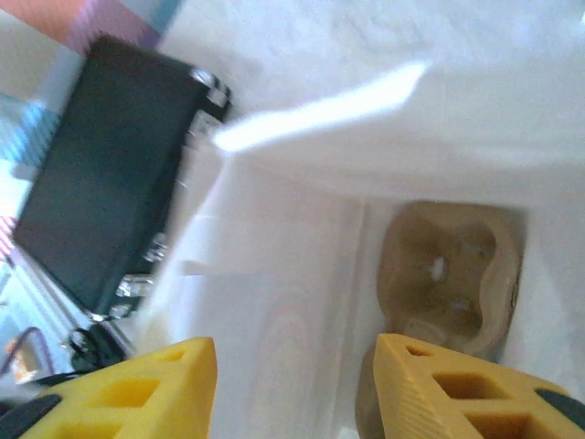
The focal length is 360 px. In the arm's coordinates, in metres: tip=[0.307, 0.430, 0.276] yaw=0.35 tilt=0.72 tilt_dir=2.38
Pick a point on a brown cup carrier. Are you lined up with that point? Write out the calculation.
Brown cup carrier: pixel (450, 293)
Where the gripper would land if lowered vertically: (391, 306)
Offset right in the picture ≈ 0.045 m
Offset up in the picture ≈ 0.010 m
Picture right, in the arm's axes = (cos(yaw), sin(yaw)) = (cos(0.35), sin(0.35)) = (0.939, 0.343)
Picture up, in the arm's axes = (-sin(yaw), cos(yaw)) = (-0.343, 0.939)
Move = offset right × picture right + offset up × picture up = 0.045 × (0.939, 0.343) + 0.010 × (-0.343, 0.939) = (0.039, 0.025) m
Target = tip + move = (0.307, 0.430) + (0.039, 0.025) = (0.346, 0.455) m
Distance to move = √(0.039² + 0.025²) = 0.046 m
Lined up (within 0.02 m)? 0.046 ≥ 0.02, so no
